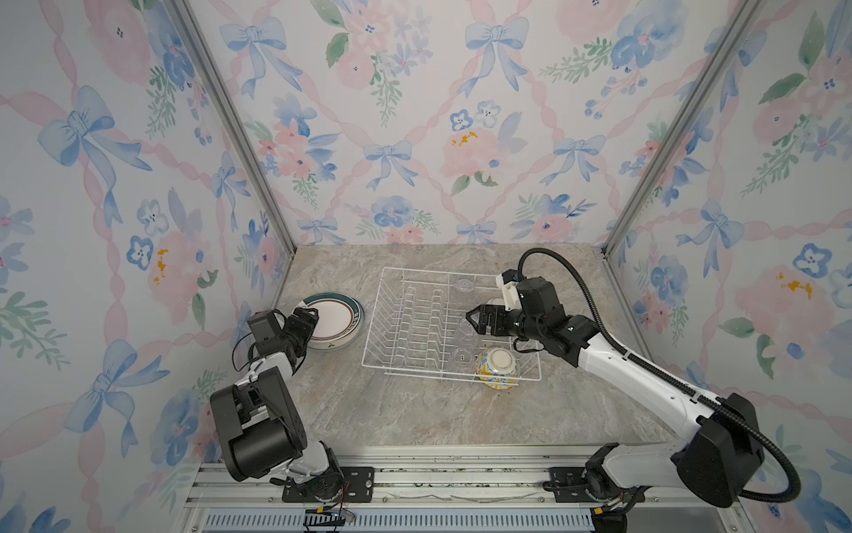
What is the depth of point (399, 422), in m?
0.847
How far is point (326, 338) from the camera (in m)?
0.920
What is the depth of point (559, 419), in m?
0.852
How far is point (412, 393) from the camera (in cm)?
89.3
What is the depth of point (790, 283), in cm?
62.4
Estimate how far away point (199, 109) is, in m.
0.782
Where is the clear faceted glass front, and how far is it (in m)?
(462, 358), 0.837 m
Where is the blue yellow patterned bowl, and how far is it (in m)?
(498, 367), 0.859 m
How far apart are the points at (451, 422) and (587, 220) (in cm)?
82.2
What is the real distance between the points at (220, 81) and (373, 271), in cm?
65.6
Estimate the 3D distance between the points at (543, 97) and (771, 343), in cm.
73.9
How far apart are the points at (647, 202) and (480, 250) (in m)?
0.546
